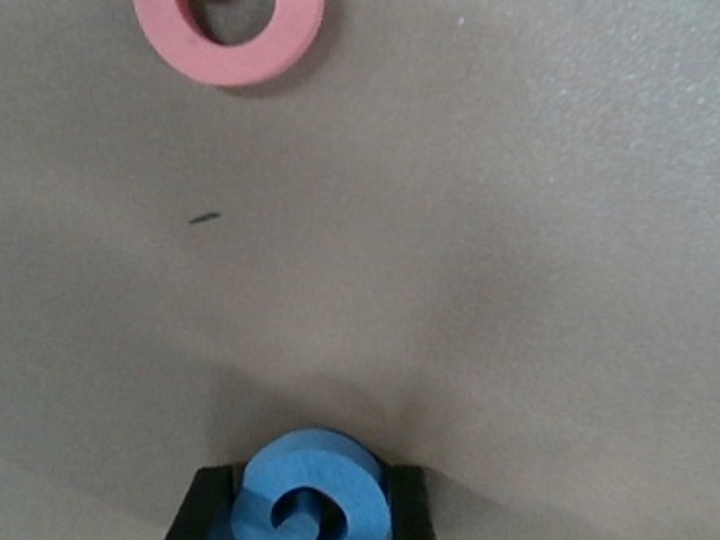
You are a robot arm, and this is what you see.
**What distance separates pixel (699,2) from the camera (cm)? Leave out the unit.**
13.1

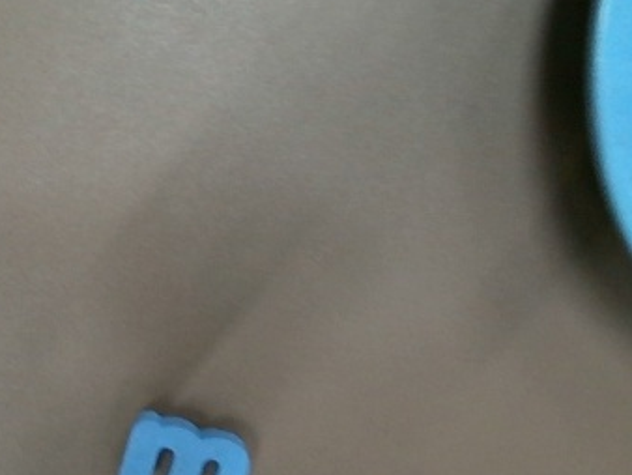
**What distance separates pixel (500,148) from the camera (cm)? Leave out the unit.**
21.9

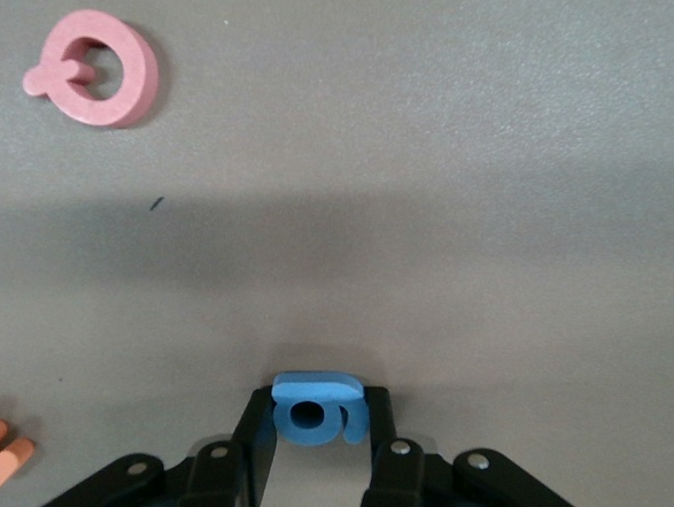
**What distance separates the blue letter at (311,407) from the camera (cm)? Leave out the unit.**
15.5

